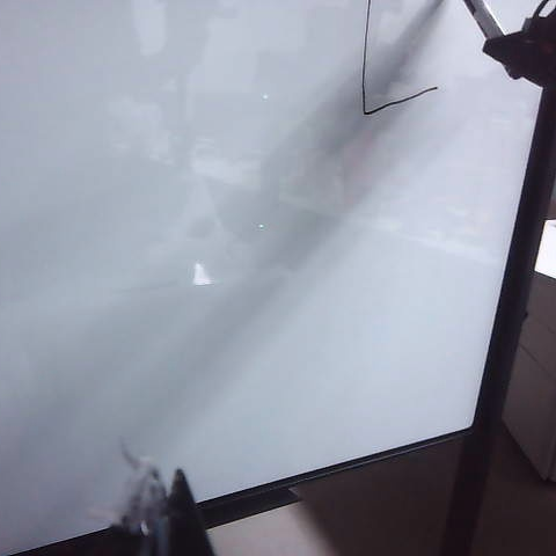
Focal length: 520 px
- After going 750 millimeters forward, am I still short of the blank whiteboard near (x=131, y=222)?
A. No B. Yes
- A. No
- What is the lateral distance, with direction, from the gripper tips to the blank whiteboard?
A. 71 millimeters to the left B. 71 millimeters to the right
- A. 71 millimeters to the left
